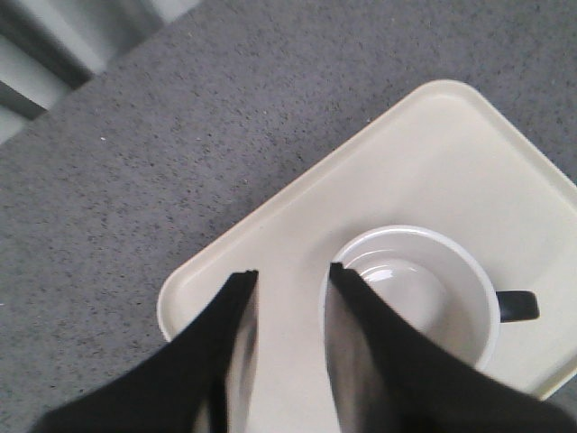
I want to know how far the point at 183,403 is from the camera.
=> Depth: 6.1 centimeters.
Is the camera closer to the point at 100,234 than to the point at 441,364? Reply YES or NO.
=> NO
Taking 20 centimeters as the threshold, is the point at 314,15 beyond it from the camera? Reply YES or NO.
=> YES
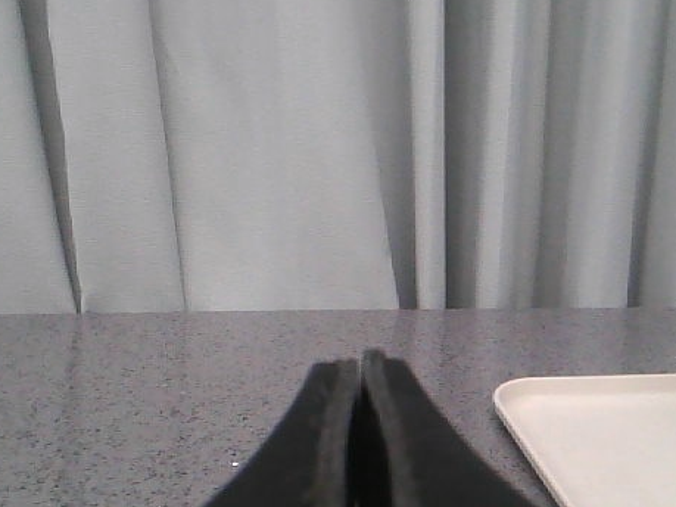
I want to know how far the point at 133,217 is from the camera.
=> Depth: 60.8 centimeters.
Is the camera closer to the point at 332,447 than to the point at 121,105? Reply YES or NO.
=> YES
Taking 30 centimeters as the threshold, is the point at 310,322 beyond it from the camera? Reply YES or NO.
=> YES
